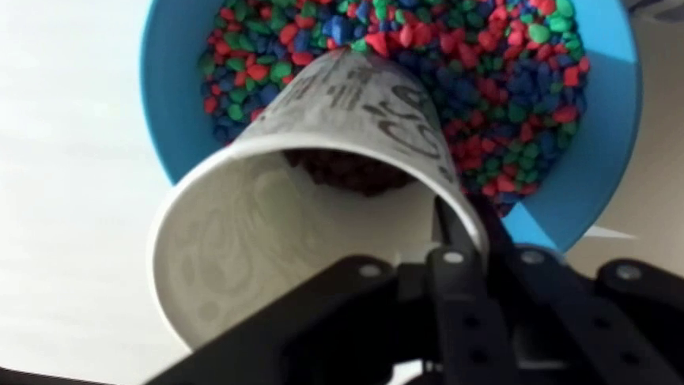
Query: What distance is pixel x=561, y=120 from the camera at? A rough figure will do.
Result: The depth of pixel x=561, y=120 is 208 mm.
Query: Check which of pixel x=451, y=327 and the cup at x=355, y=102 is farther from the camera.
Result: For pixel x=451, y=327 versus the cup at x=355, y=102, the deeper object is the cup at x=355, y=102.
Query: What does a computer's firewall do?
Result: It monitors network traffic and blocks connections that its rules don't allow.
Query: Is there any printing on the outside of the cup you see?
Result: Yes, there are dark printed markings on its outside.
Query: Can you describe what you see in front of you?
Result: A blue bowl full of small red, green and blue pebble-like pieces sits on a pale surface. A light-colored cup with printed markings is tipped over the bowl, with some dark reddish pieces inside it. Black gripper parts are at the bottom of the view, next to the cup.
